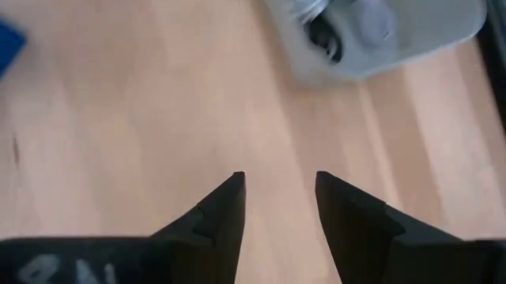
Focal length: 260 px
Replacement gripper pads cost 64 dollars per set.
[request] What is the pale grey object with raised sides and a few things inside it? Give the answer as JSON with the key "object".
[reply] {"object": "tray or shallow bin"}
[request] How far ahead of the fingertips, along the gripper's axis, is the tray at [411, 32] (cm)? Format: JSON
[reply] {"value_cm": 17.8}
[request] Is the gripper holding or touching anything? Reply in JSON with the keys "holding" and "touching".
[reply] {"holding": null, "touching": null}
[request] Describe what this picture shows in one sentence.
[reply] A blurry view past two black gripper fingers shows a light wooden surface with a grey container holding a few items at the top right and a bit of something blue at the left edge.
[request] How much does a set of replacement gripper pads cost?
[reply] 64 dollars
